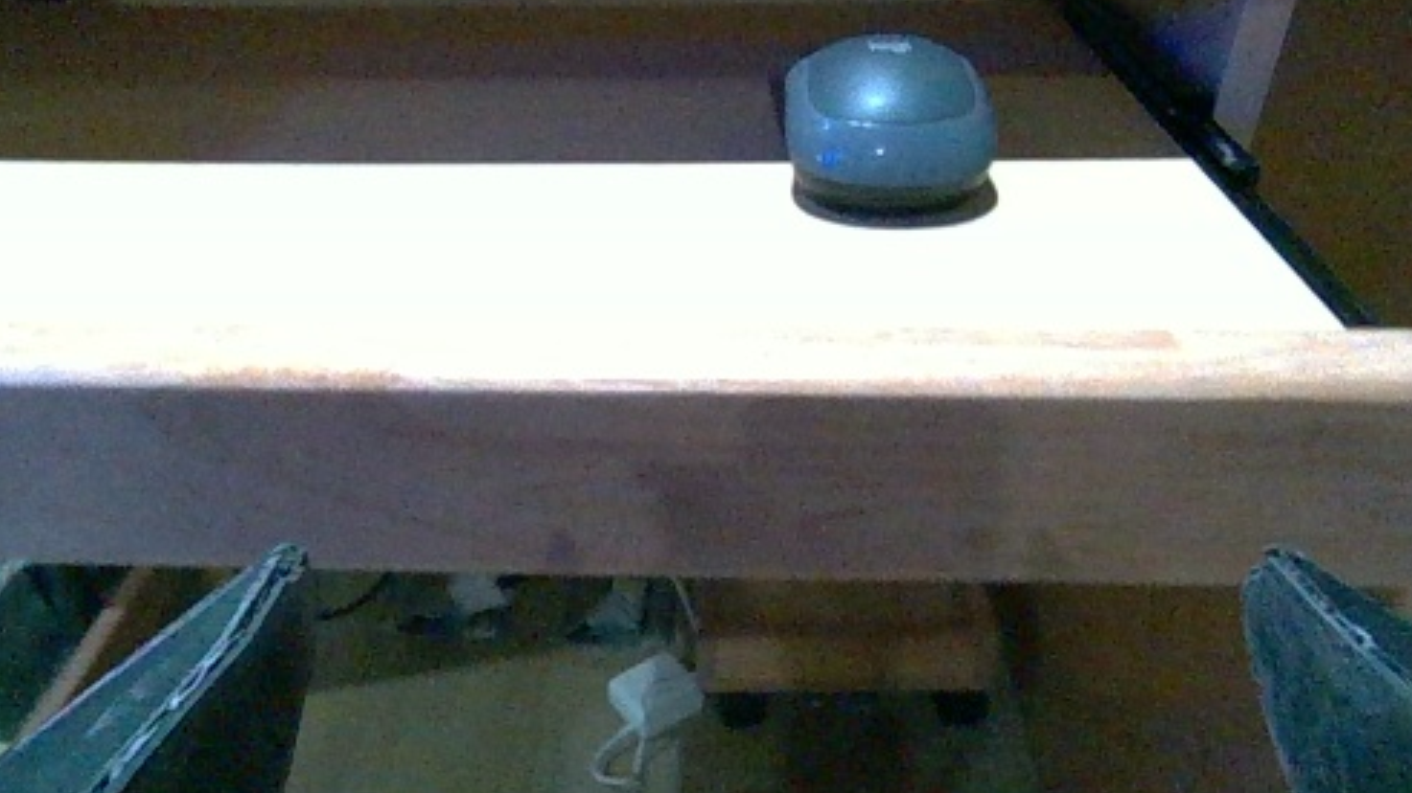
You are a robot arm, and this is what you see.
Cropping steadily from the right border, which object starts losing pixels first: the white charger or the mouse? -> the mouse
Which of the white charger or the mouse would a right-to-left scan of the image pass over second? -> the white charger
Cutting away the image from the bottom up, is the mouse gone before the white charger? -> no
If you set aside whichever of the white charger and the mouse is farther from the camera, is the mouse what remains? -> yes
